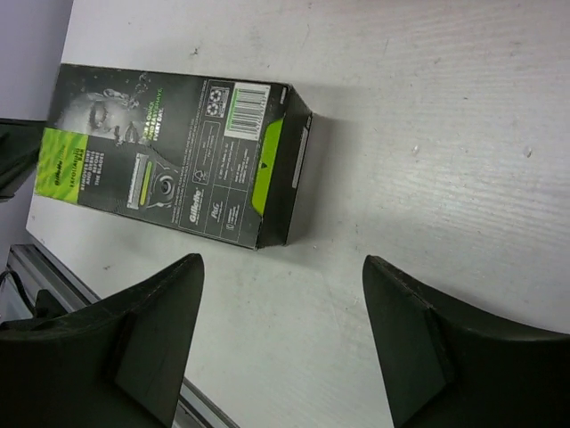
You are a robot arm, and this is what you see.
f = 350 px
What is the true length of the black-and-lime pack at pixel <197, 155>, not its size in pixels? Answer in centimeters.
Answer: 18.5 cm.
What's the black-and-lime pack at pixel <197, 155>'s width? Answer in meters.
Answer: Around 0.094 m, I'd say.
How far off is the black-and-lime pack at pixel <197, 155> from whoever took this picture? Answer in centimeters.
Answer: Roughly 21.1 cm.
